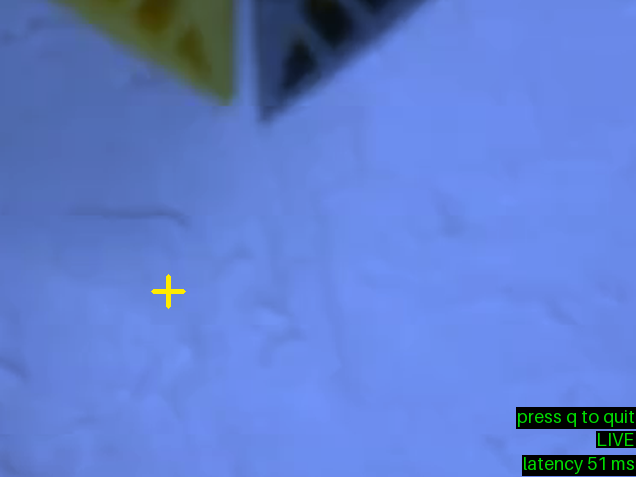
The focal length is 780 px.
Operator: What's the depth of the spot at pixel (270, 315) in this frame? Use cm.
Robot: 14.0
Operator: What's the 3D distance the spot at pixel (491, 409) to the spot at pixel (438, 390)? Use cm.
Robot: 1.0
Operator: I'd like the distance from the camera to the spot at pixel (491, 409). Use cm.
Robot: 14.4
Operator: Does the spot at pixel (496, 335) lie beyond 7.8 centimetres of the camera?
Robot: Yes.
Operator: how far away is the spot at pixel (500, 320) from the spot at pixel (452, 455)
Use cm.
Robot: 2.6
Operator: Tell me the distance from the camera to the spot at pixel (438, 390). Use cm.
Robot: 14.4
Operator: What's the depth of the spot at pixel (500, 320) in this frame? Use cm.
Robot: 14.7
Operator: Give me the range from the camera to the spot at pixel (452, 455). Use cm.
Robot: 14.2
